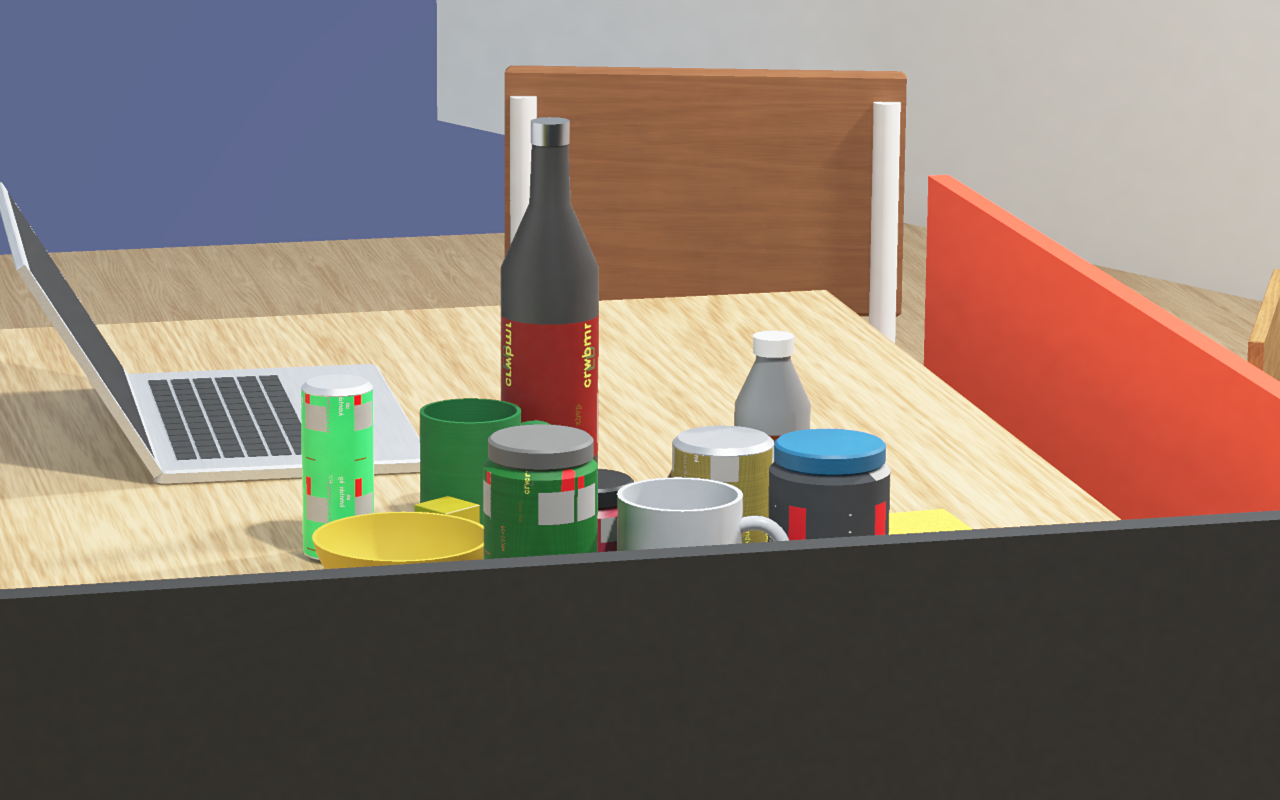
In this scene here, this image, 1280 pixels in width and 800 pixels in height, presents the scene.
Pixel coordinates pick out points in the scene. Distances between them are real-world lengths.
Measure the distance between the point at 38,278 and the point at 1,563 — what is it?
0.284m

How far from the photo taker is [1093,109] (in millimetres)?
7409

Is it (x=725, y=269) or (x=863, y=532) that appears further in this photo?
(x=725, y=269)

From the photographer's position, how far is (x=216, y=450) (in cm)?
339.1

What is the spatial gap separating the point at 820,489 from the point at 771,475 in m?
0.046

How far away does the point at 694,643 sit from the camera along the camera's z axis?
99.71 inches

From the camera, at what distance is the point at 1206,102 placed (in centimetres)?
721.4

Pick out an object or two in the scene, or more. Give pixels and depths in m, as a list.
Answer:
- bottle (550,298): 3.223 m
- laptop (201,405): 3.535 m

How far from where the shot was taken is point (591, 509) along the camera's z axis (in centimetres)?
288.2

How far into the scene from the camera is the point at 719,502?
295.7 centimetres

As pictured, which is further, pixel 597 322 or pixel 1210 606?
pixel 597 322

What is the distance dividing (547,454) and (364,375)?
0.808 metres

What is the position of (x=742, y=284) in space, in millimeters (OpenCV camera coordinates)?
(108, -122, 4460)

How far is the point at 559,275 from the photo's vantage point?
322.0cm

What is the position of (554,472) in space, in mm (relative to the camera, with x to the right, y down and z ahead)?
(-58, 49, 2859)

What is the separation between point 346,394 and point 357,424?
0.025 meters

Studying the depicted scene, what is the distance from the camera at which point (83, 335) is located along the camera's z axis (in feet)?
11.163

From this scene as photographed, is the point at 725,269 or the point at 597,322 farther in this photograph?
the point at 725,269
